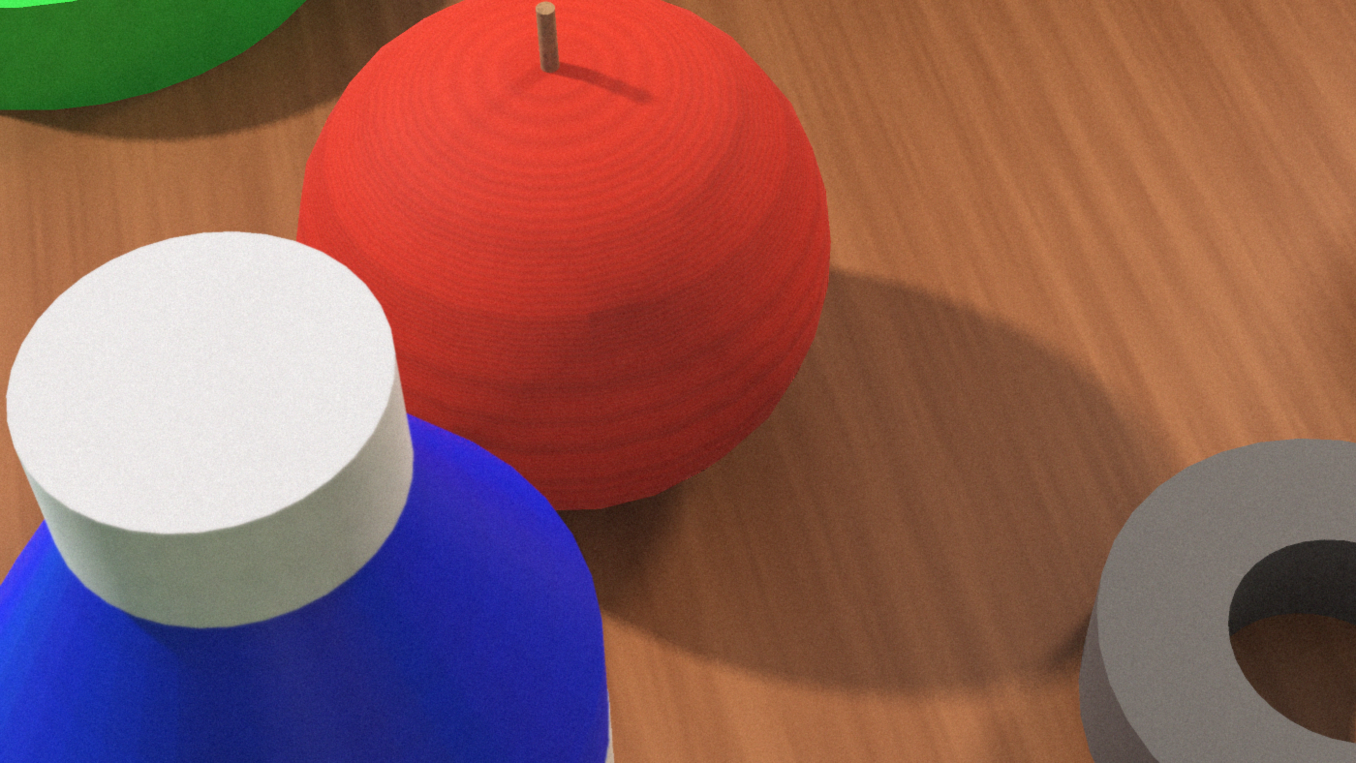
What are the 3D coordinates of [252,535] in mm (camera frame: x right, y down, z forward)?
(-32, 11, 161)

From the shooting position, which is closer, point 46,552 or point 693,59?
point 46,552

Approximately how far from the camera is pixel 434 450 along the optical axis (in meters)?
0.192

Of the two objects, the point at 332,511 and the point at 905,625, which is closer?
the point at 332,511

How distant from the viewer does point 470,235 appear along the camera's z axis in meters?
0.278

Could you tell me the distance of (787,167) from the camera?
0.968 ft

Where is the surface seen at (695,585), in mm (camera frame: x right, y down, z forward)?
(3, 30, 320)

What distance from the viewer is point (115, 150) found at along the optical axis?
0.378 metres

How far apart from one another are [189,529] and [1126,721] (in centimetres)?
16.0

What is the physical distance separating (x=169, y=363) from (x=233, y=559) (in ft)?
0.057

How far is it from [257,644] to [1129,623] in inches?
6.02

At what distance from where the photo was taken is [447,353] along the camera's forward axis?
0.283m

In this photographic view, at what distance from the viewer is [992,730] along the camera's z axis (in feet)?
0.999

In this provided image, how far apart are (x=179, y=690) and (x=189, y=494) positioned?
0.071 ft

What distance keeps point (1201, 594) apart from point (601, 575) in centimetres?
8.7

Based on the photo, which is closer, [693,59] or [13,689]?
[13,689]

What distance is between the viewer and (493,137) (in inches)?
11.07

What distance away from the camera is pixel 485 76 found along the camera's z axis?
0.941ft

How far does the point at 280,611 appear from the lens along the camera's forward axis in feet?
0.557

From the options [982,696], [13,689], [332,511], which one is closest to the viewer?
[332,511]

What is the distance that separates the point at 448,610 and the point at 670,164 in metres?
0.111

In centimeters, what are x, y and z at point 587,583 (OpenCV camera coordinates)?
(-0.9, 1.9, 20.5)

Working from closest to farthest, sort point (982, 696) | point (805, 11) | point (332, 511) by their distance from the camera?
point (332, 511) → point (982, 696) → point (805, 11)
